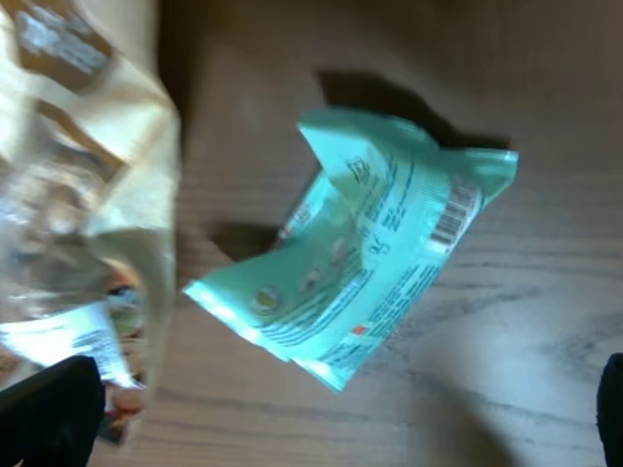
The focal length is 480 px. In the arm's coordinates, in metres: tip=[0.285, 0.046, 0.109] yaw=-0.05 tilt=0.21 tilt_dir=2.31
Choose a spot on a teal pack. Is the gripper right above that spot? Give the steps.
Teal pack: at (315, 298)
Going straight down, the gripper lands at: (355, 249)
Offset right in the image: about -0.015 m
Offset up in the image: about -0.022 m
Image right, in the arm's axes = (cos(yaw), sin(yaw)) = (cos(-0.05), sin(-0.05)) = (0.999, -0.050)
Image up, in the arm's axes = (-sin(yaw), cos(yaw)) = (0.050, 0.999)
Move = offset right * image right + offset up * image up = -0.015 * (0.999, -0.050) + (-0.022) * (0.050, 0.999) = (-0.016, -0.021) m
Goal = tip + move = (0.285, 0.046) + (-0.016, -0.021) = (0.269, 0.025) m
Length of the move = sqrt((-0.016)^2 + (-0.021)^2) = 0.026 m
Lined up (within 0.02 m)? 0.026 >= 0.02, so no
